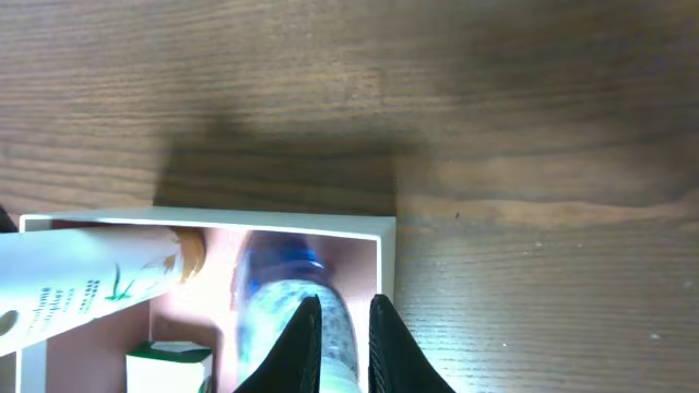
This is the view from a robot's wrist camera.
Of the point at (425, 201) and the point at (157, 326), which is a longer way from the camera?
the point at (157, 326)

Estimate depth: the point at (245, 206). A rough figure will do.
26 centimeters

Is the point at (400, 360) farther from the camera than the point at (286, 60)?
no

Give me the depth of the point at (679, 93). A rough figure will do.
20 centimeters

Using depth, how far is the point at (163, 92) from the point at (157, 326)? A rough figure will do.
18 centimeters

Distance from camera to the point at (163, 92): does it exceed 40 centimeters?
no

